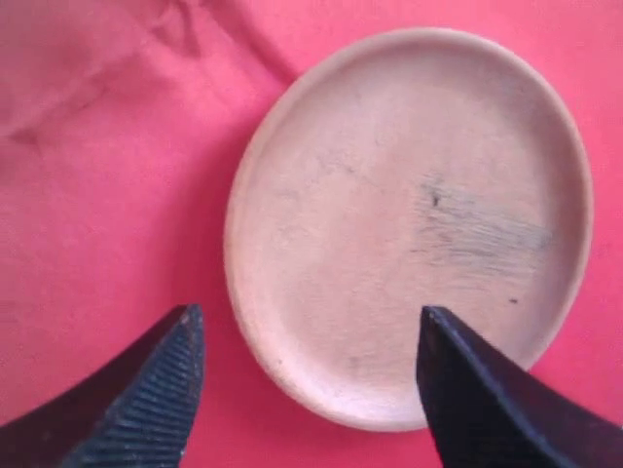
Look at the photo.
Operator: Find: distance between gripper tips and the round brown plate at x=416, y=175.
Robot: About 8.9 centimetres from the round brown plate at x=416, y=175.
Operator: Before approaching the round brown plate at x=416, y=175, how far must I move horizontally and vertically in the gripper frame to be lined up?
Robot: In the end effector's frame, pointing the fingers straight at the round brown plate at x=416, y=175 calls for a shift of 3.9 centimetres right and 2.1 centimetres up.
